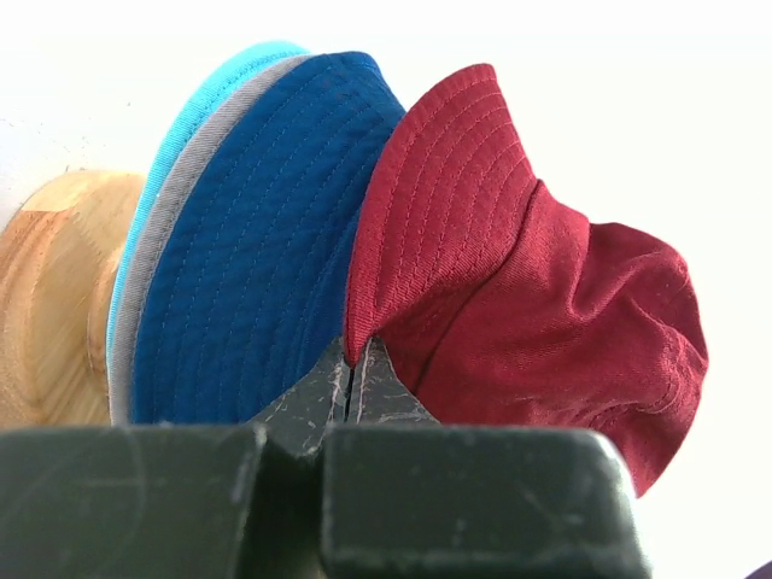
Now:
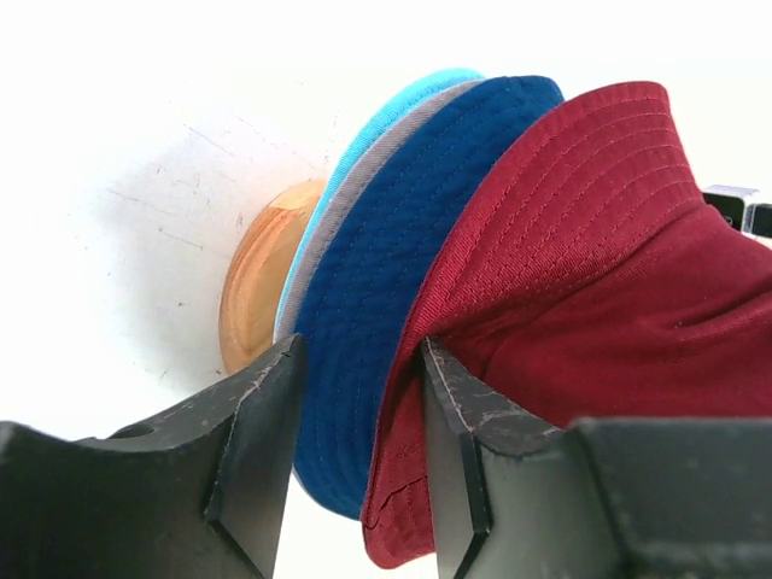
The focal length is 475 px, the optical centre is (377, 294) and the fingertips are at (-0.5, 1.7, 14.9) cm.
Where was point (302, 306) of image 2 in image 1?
[142, 318]
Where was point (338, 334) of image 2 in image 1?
[191, 342]
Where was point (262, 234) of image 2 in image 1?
[22, 249]
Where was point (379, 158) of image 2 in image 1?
[207, 146]
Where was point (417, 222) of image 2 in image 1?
[260, 211]
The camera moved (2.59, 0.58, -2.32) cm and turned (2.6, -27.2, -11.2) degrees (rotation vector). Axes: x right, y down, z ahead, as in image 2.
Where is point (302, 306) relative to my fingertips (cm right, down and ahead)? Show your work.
In image 1: (142, 318)
Lens distortion: small
Without the rotation = (142, 318) rotated by (-2.6, 27.2, 11.2) degrees = (381, 316)
Shift in x = 381 - 302 = 79 px
Pixels from centre = 381 - 377 = 4 px
Depth = (focal length * move right - pixels from centre * move ahead) / shift = (475 * 2.59 - 4 * (-2.32)) / 79 = (1230.25 - (-9.28)) / 79 = 1239.53 / 79 = 15.7 cm
Right of the camera = (x - centre x) * depth / focal length = (302 - 377) * 15.7 / 475 = -2.5 cm
Down from the camera = (y - centre y) * depth / focal length = (306 - 294) * 15.7 / 475 = 0.4 cm
Offset = (right, down, depth) - fingertips = (-2.5, 0.4, 15.7) - (-0.5, 1.7, 14.9) = (-2.0, -1.3, 0.8) cm
Would the fingertips close on that exact spot? maybe
